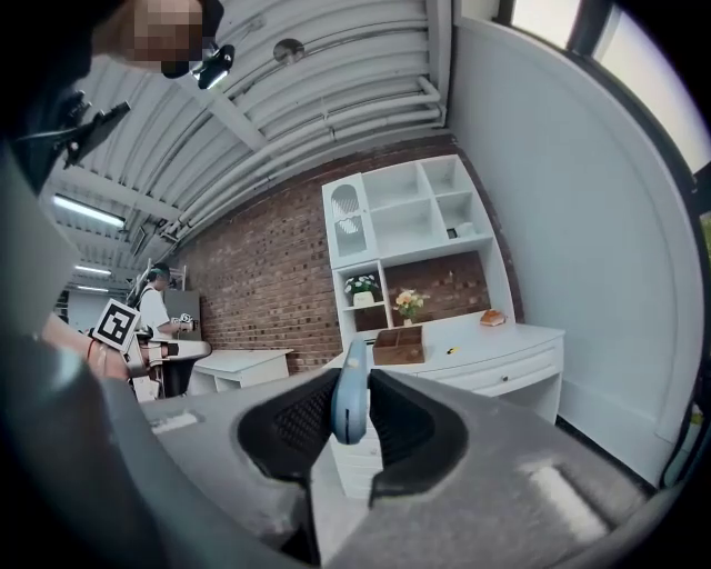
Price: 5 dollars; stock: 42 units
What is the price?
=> The price is 5 dollars.
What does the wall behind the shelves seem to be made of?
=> Brick
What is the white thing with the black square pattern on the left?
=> It is a printed fiducial marker.
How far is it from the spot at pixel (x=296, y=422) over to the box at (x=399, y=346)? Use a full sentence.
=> The vector from the spot at pixel (x=296, y=422) to the box at (x=399, y=346) has a length of 0.59 meters.
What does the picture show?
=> A gripper holds a bluish-grey object in front of a white desk with shelves, in a room with a brick wall and a person in the background.
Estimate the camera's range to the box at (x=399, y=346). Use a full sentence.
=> The distance from the camera to the box at (x=399, y=346) is 0.59 meters.
